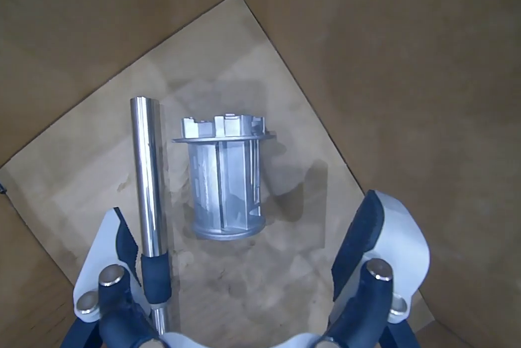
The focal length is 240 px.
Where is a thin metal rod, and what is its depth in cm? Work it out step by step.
Location: (146, 123)
Edge pixels: (144, 97), (155, 256)
Size in the image = sqrt((155 - 144)^2 + (256 - 97)^2) = 159 px
Physical size: about 10.3 cm
Depth = focal length * physical size / size in the image = 240 * 10.3 / 159 = 15.5 cm
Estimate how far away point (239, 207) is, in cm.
12.9
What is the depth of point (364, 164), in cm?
15.2
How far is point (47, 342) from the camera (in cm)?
13.6
